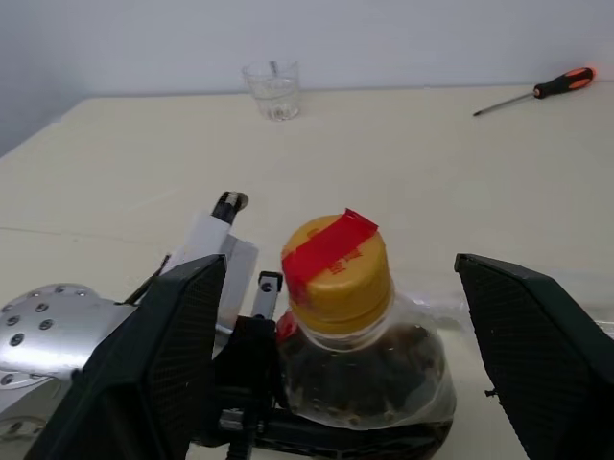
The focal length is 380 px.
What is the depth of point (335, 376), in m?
0.12
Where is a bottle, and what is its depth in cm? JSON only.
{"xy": [361, 382], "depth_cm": 11.4}
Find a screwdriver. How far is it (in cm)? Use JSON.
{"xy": [536, 90], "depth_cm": 52.8}
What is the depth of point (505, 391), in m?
0.08
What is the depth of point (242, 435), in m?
0.15
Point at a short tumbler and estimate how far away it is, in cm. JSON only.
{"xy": [272, 90], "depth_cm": 56.8}
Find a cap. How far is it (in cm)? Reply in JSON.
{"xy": [337, 272], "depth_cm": 9.1}
